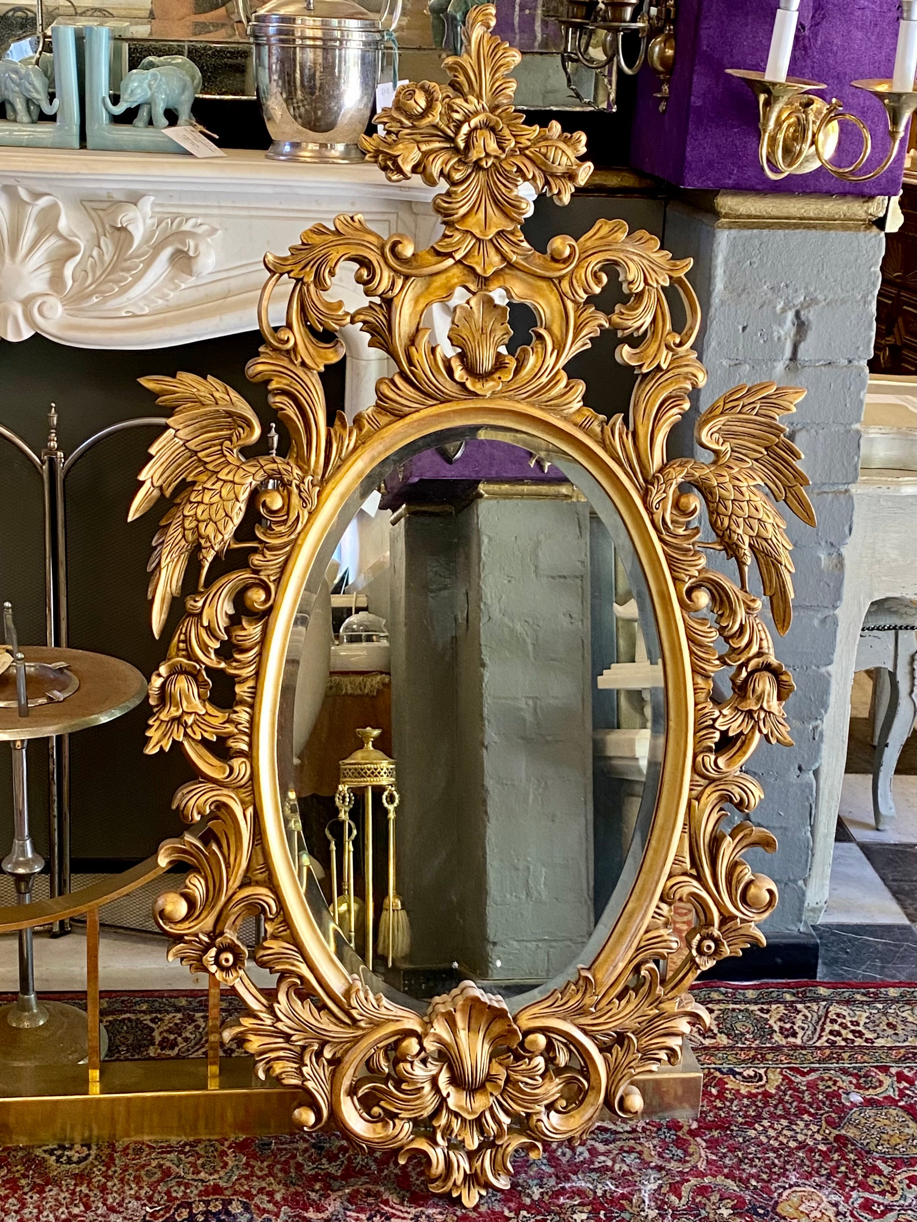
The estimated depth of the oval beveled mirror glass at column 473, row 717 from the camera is 2.6 m.
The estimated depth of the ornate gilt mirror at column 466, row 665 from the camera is 2.6 m.
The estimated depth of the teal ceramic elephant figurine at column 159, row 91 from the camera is 3.2 m.
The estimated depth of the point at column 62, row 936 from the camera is 3.4 m.
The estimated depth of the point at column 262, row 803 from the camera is 2.5 m.
